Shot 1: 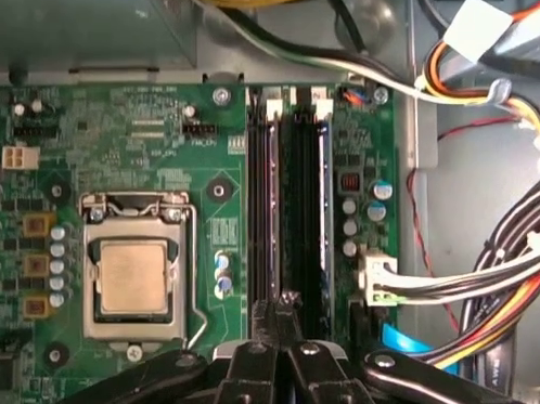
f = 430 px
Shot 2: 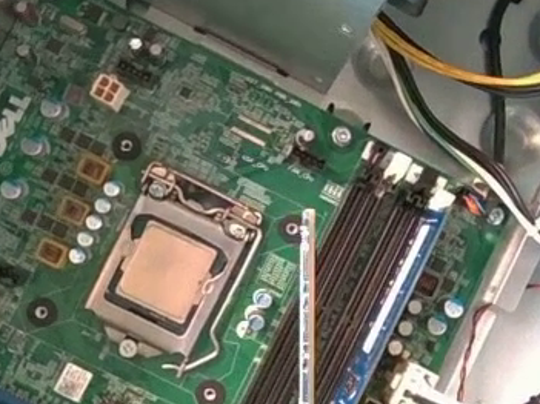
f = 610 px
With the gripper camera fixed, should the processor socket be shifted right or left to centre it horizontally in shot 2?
right
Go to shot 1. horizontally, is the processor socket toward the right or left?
left
